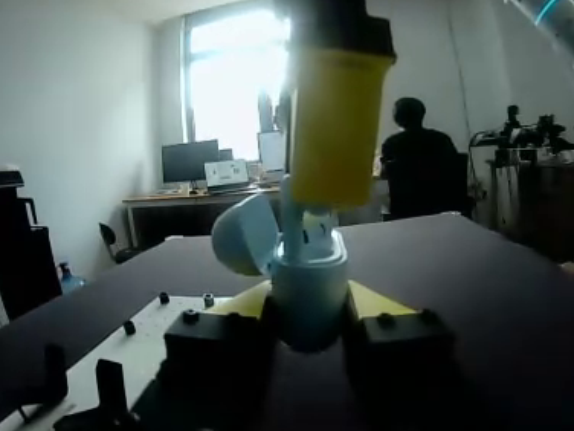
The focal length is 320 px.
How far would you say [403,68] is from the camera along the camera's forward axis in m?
2.486

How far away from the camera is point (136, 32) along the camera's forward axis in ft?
8.049

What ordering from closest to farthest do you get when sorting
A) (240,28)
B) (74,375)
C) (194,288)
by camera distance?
1. (74,375)
2. (194,288)
3. (240,28)

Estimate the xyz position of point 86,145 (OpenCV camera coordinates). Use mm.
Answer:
(-1497, -448, 2007)

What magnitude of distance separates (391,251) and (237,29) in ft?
9.642

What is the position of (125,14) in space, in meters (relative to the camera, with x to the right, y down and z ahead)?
(-1.534, -1.754, 2.251)

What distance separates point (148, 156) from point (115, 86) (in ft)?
2.444

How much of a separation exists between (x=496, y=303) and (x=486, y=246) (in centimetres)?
18.3

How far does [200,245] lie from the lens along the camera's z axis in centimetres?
67.9

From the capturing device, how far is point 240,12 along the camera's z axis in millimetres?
2647

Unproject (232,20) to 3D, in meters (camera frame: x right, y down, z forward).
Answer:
(-0.561, -1.861, 2.676)

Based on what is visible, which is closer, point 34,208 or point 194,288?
point 194,288

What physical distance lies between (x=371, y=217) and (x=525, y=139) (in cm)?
126.2

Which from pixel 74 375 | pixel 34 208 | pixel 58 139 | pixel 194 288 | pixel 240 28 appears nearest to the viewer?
pixel 74 375

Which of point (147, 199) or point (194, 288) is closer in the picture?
point (194, 288)

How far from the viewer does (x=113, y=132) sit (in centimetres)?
230.2

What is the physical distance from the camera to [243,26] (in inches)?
105.31

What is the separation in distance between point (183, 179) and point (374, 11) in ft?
7.567

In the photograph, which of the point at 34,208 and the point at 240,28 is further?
the point at 240,28

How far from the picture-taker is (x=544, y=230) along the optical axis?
143.6 centimetres

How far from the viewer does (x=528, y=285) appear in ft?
0.878

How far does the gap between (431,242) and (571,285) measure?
0.269 metres

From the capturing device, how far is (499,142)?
1.661 metres
